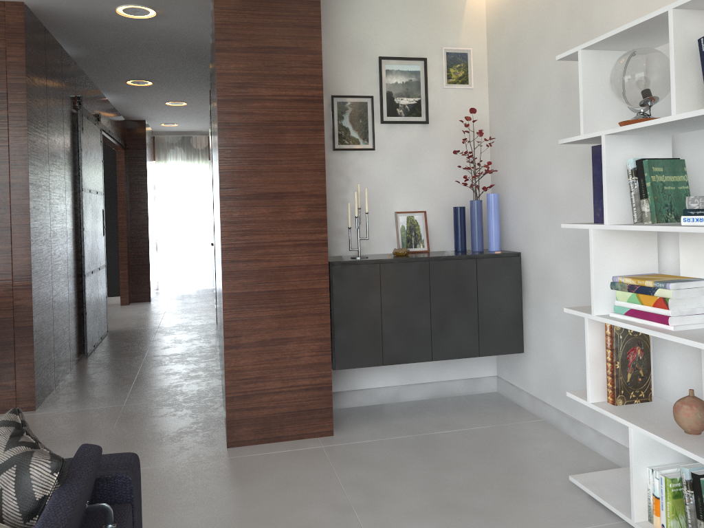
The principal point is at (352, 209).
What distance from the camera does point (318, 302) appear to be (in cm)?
319

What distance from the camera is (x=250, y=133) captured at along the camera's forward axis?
312 cm

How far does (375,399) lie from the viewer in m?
3.70

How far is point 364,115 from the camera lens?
146 inches

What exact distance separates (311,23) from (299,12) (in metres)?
0.08

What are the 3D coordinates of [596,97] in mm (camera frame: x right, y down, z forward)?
(981, -449, 2438)

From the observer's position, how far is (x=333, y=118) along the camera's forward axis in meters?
3.65

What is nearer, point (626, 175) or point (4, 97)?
point (626, 175)

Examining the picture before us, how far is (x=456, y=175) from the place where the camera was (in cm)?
385

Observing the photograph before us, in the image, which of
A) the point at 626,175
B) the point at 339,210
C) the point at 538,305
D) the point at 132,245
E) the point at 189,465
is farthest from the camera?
the point at 132,245

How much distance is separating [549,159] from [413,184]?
0.87 meters

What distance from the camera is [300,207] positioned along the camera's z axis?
10.4 ft

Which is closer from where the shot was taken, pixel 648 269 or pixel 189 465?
pixel 648 269

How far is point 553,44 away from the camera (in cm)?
317

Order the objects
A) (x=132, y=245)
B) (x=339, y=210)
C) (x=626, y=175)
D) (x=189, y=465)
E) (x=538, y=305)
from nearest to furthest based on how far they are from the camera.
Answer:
(x=626, y=175) < (x=189, y=465) < (x=538, y=305) < (x=339, y=210) < (x=132, y=245)

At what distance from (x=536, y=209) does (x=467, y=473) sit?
1446 mm

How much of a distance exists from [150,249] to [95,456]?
7470 millimetres

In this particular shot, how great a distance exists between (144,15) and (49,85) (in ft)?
3.00

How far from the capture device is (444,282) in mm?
3400

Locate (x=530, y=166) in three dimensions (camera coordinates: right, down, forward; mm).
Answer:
(1006, -243, 3425)

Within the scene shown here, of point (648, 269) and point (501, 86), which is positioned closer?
point (648, 269)

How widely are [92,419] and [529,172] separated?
2.92 metres

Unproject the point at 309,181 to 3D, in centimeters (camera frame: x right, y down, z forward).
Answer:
(-22, -15, 319)
